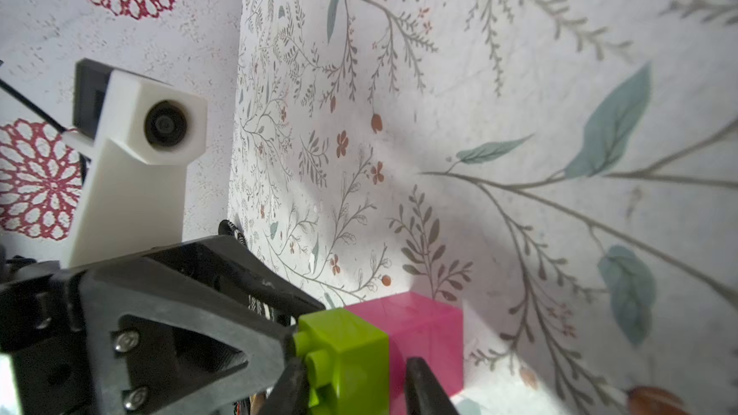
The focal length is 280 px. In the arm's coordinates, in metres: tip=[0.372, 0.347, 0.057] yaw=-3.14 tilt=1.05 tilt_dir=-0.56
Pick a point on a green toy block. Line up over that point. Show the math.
Green toy block: pixel (341, 346)
Where the gripper would land: (358, 374)
Offset right in the picture: about 0.007 m (measured in the arm's xy plane; from this camera angle, the point appears left of the landing spot)
Offset up in the picture: about 0.013 m
Picture right, in the arm's axes = (cos(yaw), sin(yaw)) = (cos(-3.14), sin(-3.14)) = (-1.000, -0.002)
Picture up, in the arm's axes = (-sin(yaw), cos(yaw)) = (0.002, -1.000)
Move = offset right * picture right + offset up * picture up = 0.007 * (-1.000, -0.002) + 0.013 * (0.002, -1.000) = (-0.007, -0.013) m
Target = tip + move = (0.372, 0.347) + (-0.007, -0.013) = (0.365, 0.334) m
Distance to move = sqrt((-0.007)^2 + (-0.013)^2) = 0.015 m
Lined up before moving (within 0.02 m)? 0.015 < 0.02, so yes
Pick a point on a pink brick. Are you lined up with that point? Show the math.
Pink brick: pixel (420, 323)
Where the gripper would land: (358, 374)
Offset right in the picture: about 0.007 m
Offset up in the picture: about 0.014 m
Picture right, in the arm's axes = (cos(yaw), sin(yaw)) = (cos(-3.14), sin(-3.14)) = (-1.000, -0.002)
Picture up, in the arm's axes = (-sin(yaw), cos(yaw)) = (0.002, -1.000)
Move = offset right * picture right + offset up * picture up = 0.007 * (-1.000, -0.002) + 0.014 * (0.002, -1.000) = (-0.007, -0.014) m
Target = tip + move = (0.372, 0.347) + (-0.007, -0.014) = (0.365, 0.333) m
Distance to move = sqrt((-0.007)^2 + (-0.014)^2) = 0.016 m
Lined up (within 0.02 m)? 0.016 < 0.02, so yes
